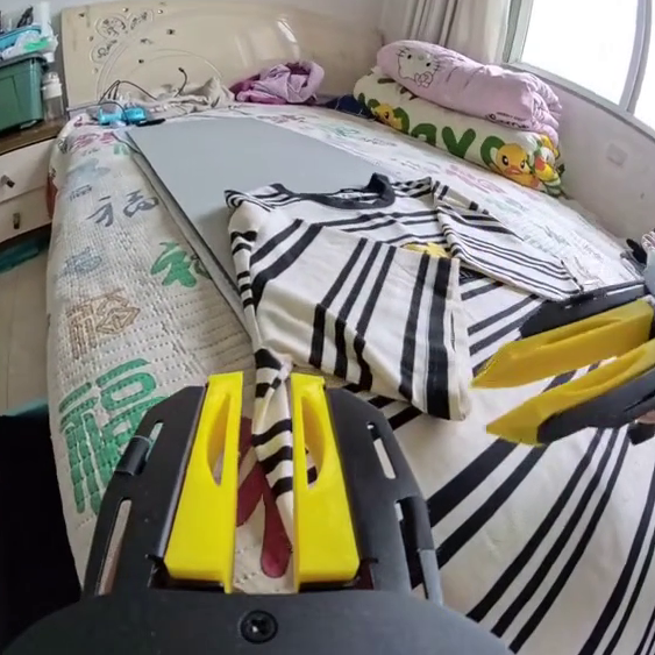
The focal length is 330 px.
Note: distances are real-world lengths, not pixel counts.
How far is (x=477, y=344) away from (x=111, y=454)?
1.077 ft

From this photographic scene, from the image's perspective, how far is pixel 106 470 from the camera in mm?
169

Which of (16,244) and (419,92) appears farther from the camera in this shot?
(419,92)

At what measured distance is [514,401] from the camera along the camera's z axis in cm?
25.8

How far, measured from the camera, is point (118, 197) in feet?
1.616

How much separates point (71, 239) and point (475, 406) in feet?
1.869

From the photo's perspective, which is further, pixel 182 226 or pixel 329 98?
pixel 329 98

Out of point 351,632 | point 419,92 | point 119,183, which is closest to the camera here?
point 351,632

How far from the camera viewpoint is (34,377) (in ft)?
2.433

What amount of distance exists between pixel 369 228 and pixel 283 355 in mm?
277

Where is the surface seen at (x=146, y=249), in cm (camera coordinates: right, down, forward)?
(-22.5, -10.5, 36.8)

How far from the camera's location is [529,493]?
7.76 inches

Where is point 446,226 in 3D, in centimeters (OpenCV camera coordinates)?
(18.7, -15.8, 49.1)

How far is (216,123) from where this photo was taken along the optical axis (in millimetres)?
992

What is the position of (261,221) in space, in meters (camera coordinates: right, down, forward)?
(-0.070, -0.118, 0.347)

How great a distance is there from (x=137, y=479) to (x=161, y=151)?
2.720ft

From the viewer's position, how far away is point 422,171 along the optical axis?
856 mm

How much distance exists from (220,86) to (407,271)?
159.8 centimetres

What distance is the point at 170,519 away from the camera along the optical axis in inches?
2.33

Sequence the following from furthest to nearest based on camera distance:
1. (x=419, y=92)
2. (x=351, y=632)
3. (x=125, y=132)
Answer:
(x=419, y=92) → (x=125, y=132) → (x=351, y=632)

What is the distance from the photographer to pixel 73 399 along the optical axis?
20.9 centimetres

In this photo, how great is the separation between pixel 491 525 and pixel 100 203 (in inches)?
27.11

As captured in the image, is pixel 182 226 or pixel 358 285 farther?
pixel 182 226
